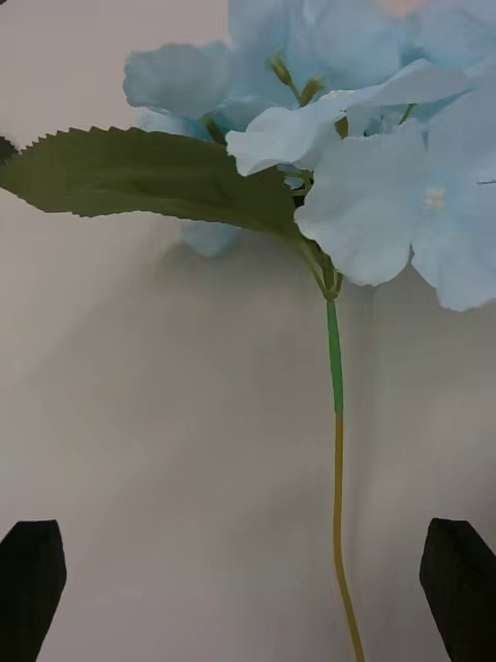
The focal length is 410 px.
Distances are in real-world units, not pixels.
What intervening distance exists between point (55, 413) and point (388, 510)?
17.5 cm

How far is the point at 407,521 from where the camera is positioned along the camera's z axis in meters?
0.187

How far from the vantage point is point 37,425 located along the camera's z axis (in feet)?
0.702

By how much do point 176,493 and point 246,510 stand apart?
36mm

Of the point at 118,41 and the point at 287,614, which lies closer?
the point at 287,614

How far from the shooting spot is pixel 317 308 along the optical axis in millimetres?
213

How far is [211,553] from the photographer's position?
19.2 cm

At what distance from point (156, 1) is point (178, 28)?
0.094ft

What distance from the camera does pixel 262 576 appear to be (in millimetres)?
188

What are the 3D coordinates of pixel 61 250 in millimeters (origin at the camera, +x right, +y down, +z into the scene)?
(-107, -47, 235)

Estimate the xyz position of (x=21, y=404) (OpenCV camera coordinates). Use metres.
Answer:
(-0.121, 0.040, 0.217)

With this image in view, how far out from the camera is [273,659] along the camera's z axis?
7.09 inches

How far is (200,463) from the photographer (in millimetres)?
202

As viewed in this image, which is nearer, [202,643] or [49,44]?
[202,643]

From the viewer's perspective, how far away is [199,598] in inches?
7.42

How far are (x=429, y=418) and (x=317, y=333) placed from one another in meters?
0.068
